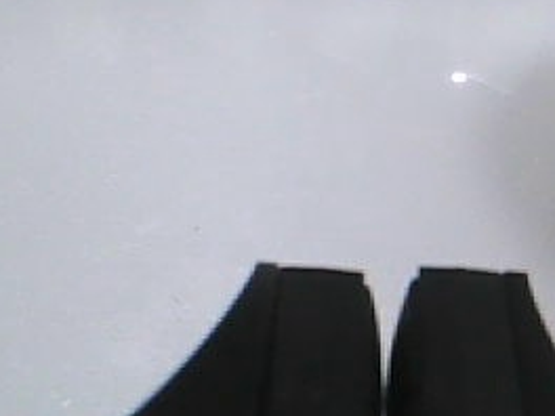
Camera-to-point 284,26 range? Around 0.646 meters.
Which is nearer to the camera, would you say: point 291,72 or point 70,284? Point 70,284.
camera to point 148,372 distance pls Around 0.456 meters.
Q: distance between point 291,72 and point 284,26? Around 0.050 meters.
What's the depth of point 171,362 in this frame? Around 0.459 meters.
